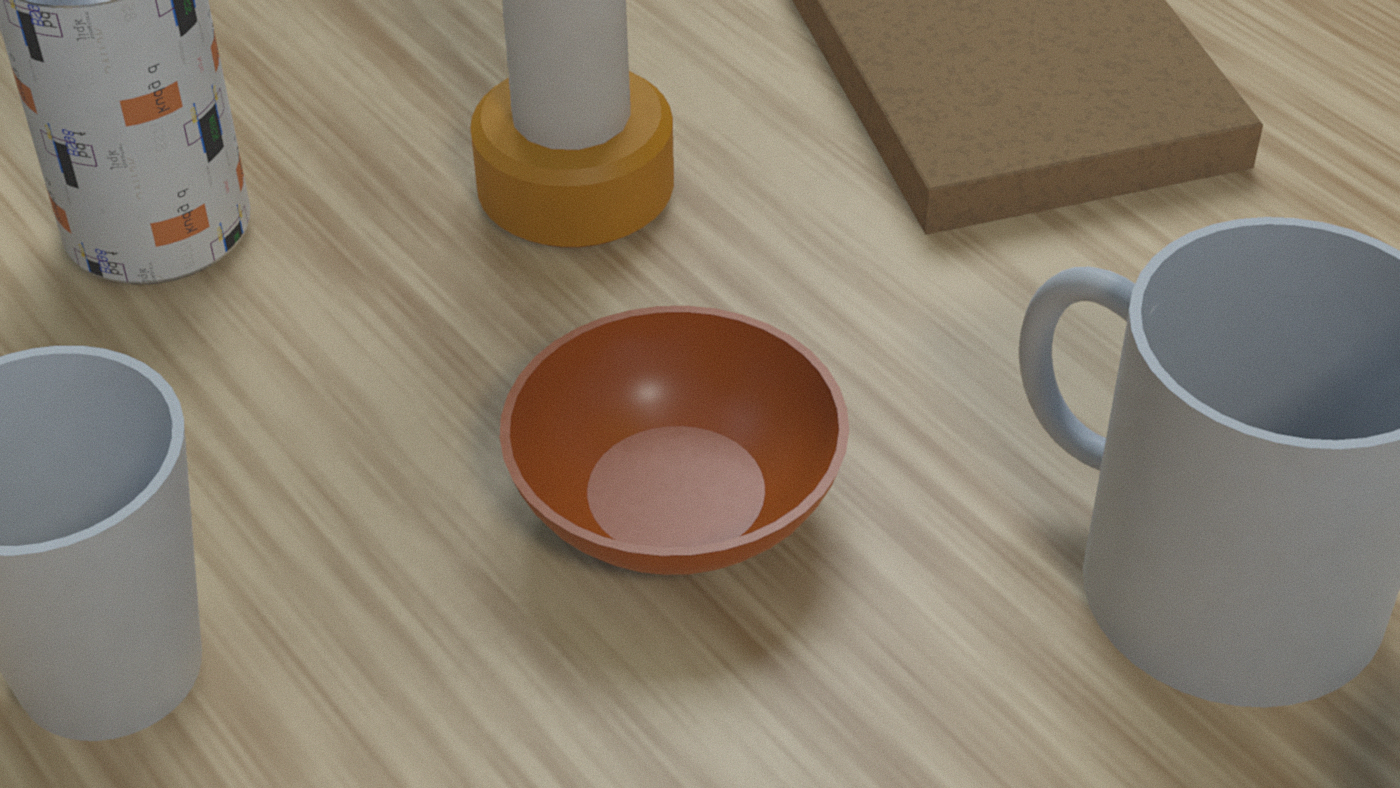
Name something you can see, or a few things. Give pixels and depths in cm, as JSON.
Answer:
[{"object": "cup", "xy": [113, 579], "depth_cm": 54.9}]

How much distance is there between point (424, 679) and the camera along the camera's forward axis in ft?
2.02

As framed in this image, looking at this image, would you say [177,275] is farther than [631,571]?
Yes

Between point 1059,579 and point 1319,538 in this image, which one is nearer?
point 1319,538

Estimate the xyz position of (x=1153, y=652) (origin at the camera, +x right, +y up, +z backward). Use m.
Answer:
(0.129, -0.074, -0.607)

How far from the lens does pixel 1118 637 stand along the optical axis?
618mm

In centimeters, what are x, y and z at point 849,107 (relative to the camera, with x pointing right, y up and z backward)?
(5.6, 10.8, -80.6)

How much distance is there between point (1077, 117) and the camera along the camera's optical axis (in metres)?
0.77

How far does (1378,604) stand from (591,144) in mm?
303

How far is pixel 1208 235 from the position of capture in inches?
23.22

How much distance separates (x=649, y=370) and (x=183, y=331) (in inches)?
6.45

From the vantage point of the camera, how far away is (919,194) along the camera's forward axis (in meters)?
0.75

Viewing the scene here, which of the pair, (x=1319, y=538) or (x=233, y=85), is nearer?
(x=1319, y=538)

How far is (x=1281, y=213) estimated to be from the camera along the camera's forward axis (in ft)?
2.49

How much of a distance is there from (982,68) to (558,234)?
173mm

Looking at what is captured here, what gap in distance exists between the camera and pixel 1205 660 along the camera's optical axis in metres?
0.60

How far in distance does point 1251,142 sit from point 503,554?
12.45 inches

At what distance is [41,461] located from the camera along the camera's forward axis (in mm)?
599
